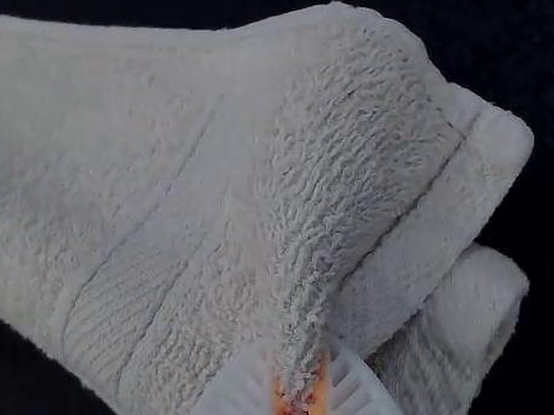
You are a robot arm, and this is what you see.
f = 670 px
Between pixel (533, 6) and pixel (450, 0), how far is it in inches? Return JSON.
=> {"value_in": 0.9}
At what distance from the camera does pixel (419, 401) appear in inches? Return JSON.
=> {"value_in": 4.5}
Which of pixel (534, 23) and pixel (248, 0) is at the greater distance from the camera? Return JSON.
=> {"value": "pixel (248, 0)"}
